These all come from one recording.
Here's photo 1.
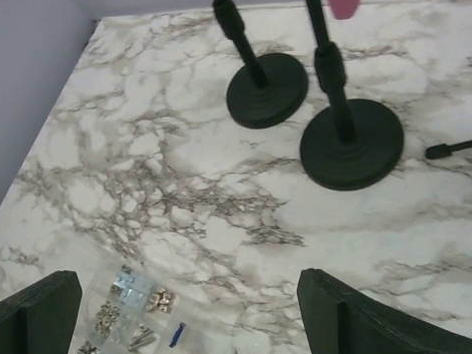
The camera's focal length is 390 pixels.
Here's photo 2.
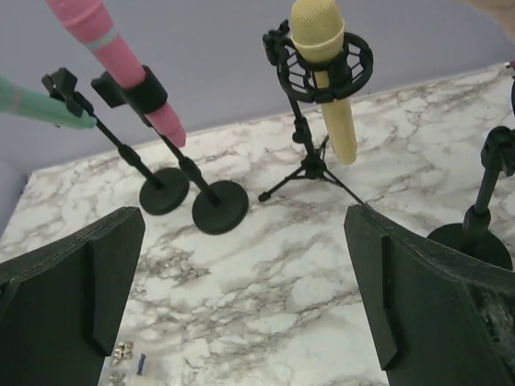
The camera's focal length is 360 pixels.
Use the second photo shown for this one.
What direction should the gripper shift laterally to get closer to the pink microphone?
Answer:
left
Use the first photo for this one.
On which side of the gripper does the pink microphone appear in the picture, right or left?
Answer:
right
